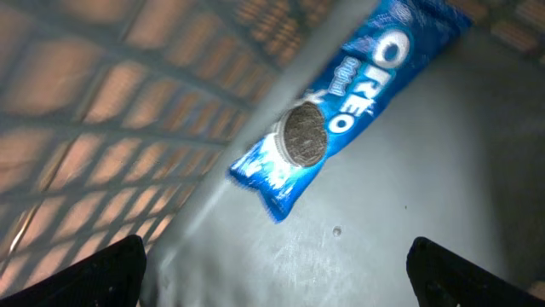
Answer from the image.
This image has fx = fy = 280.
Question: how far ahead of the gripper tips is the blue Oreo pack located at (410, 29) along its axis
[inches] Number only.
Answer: 5.7

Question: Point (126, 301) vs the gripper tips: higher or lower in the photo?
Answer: lower

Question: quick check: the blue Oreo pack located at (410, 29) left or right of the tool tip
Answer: right

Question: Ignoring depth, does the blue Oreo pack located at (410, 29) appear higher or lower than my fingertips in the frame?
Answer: higher

